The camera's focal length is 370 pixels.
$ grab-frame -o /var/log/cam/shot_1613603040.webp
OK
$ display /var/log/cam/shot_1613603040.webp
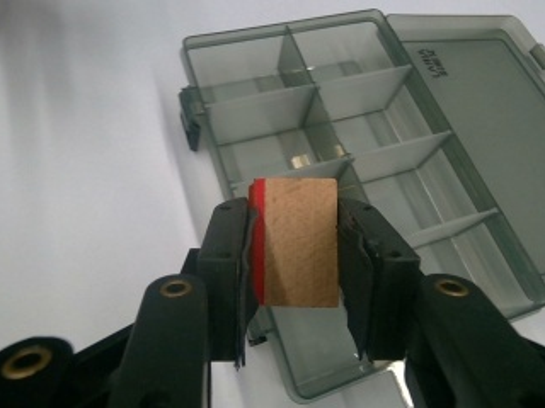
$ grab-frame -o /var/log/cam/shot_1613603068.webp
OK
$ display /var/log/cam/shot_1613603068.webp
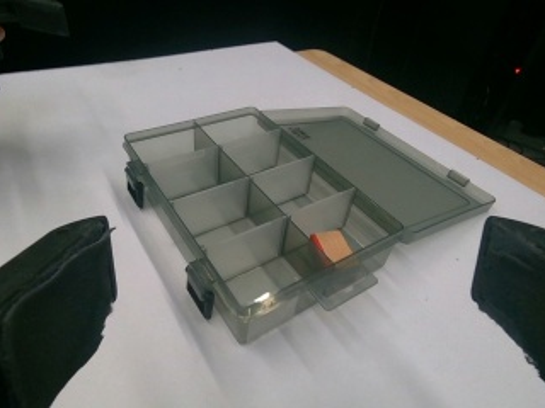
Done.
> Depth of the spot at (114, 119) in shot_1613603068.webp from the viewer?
about 401 mm
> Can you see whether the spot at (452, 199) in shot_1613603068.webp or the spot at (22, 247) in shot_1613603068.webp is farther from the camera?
the spot at (452, 199) in shot_1613603068.webp
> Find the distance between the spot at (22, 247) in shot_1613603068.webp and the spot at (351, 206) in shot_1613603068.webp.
about 242 mm
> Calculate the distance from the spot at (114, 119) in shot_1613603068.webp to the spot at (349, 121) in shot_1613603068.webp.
about 266 mm
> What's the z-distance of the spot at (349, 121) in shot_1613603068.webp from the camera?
about 436 mm
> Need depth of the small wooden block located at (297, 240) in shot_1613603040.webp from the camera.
about 86 mm
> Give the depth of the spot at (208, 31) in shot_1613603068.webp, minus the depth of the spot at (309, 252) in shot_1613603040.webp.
814 mm
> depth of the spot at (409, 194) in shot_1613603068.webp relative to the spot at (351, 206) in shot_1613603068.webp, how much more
about 54 mm
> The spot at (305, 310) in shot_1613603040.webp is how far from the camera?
about 199 mm
